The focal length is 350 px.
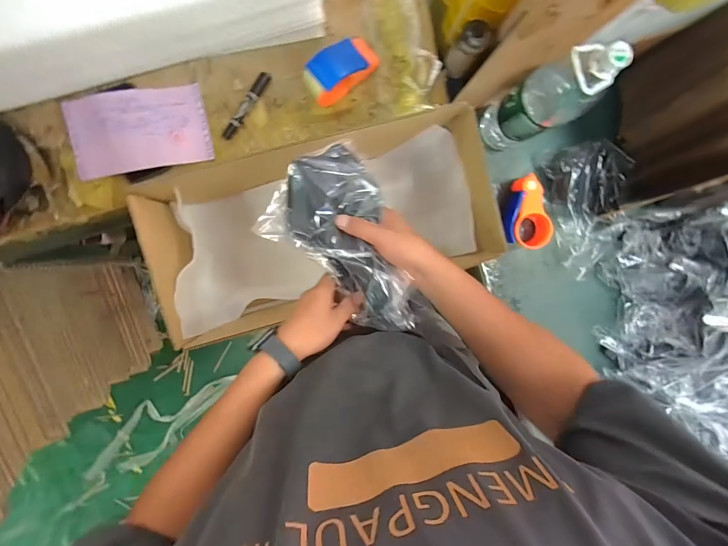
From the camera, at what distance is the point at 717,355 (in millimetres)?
715

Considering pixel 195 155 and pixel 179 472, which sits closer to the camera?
pixel 179 472

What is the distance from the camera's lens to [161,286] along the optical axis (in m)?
0.571

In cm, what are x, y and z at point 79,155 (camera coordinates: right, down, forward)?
(-51.1, -21.1, 62.6)

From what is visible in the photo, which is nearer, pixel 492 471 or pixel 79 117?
pixel 492 471

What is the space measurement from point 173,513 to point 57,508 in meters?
1.783

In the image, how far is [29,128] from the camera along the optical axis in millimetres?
613

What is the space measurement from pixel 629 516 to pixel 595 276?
74.4 centimetres

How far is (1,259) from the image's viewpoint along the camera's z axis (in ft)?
2.580

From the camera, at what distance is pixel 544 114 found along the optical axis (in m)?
0.691

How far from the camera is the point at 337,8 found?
637mm

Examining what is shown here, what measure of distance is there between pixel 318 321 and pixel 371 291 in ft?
0.263

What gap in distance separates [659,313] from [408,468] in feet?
2.799

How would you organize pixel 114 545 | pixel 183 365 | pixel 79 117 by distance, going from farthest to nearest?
pixel 183 365 > pixel 79 117 > pixel 114 545

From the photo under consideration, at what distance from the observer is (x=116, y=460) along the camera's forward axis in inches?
57.66

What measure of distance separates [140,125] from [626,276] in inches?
41.33

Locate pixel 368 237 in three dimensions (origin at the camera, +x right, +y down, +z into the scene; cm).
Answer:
(0.7, -4.9, 47.3)

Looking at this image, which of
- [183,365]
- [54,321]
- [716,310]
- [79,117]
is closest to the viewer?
[79,117]

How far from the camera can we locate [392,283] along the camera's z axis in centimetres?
47.1

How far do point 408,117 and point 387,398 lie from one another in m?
0.471

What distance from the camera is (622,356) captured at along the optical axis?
837mm

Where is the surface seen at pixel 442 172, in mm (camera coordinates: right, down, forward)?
(159, -201, 700)

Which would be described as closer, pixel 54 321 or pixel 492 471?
pixel 492 471
